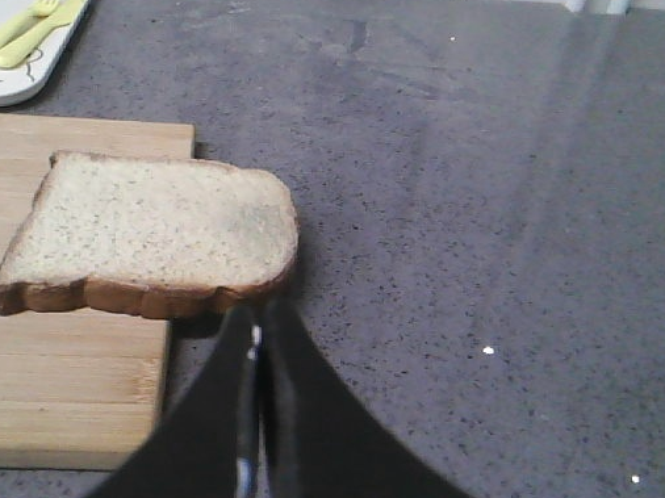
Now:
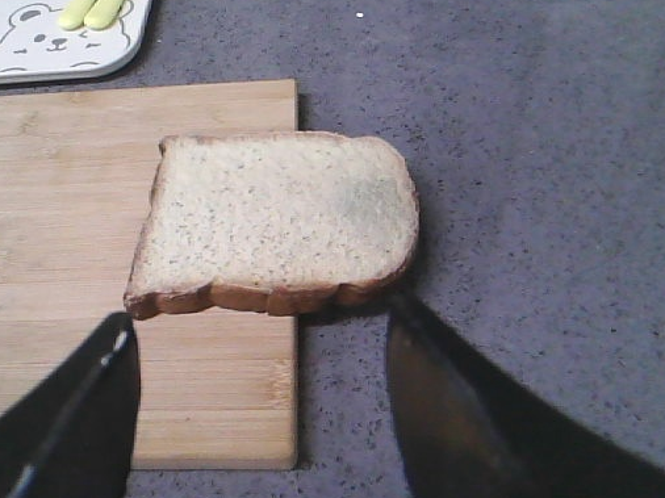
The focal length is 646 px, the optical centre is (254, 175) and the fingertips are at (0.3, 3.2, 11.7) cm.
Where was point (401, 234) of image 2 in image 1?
[280, 250]
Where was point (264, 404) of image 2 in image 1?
[127, 398]
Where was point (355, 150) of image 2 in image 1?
[244, 179]
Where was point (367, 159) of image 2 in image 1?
[254, 187]
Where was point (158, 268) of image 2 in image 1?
[31, 262]
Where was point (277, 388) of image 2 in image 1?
[143, 384]
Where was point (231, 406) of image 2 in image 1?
[92, 399]
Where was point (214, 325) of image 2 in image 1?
[84, 324]
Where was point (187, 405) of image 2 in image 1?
[43, 396]
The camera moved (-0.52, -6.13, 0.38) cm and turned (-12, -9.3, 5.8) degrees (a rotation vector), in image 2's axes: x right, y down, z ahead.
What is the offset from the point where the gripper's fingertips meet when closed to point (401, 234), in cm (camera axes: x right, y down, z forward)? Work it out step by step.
Same point in image 1: (280, 250)
Lens distortion: small
Corrected for the turn = (280, 250) rotated by (12, 9.3, -5.8) degrees = (387, 106)
Shift in y = 106 − 234 = -128 px
Pixels from centre = 106 − 175 = -69 px
Depth = (focal length × move down − pixels from centre × move ahead) / shift = (646 × (-6.13) − (-69) × 0.38) / (-128) = (-3959.98 − (-26.22)) / (-128) = -3933.76 / (-128) = 30.7 cm
Right of the camera = (x − centre x) × depth / focal length = (401 − 254) × 30.7 / 646 = 7.0 cm
Down from the camera = (y − centre y) × depth / focal length = (234 − 175) × 30.7 / 646 = 2.8 cm
From the fingertips = (right, down, depth) − fingertips = (7.0, 2.8, 30.7) − (0.3, 3.2, 11.7) = (6.7, -0.4, 19.0) cm
Between the fingers? no
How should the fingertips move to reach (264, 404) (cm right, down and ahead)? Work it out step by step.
Same point in image 1: (127, 398)
Lens distortion: small
Corrected for the turn = (127, 398) rotated by (12, 9.3, -5.8) degrees = (252, 258)
Shift in y = 258 − 404 = -146 px
Pixels from centre = 258 − 175 = 83 px
Depth = (focal length × move down − pixels from centre × move ahead) / shift = (646 × (-6.13) − 83 × 0.38) / (-146) = (-3959.98 − 31.54) / (-146) = -3991.52 / (-146) = 27.3 cm
Right of the camera = (x − centre x) × depth / focal length = (264 − 254) × 27.3 / 646 = 0.4 cm
Down from the camera = (y − centre y) × depth / focal length = (404 − 175) × 27.3 / 646 = 9.7 cm
From the fingertips = (right, down, depth) − fingertips = (0.4, 9.7, 27.3) − (0.3, 3.2, 11.7) = (0.1, 6.5, 15.6) cm
Between the fingers? no
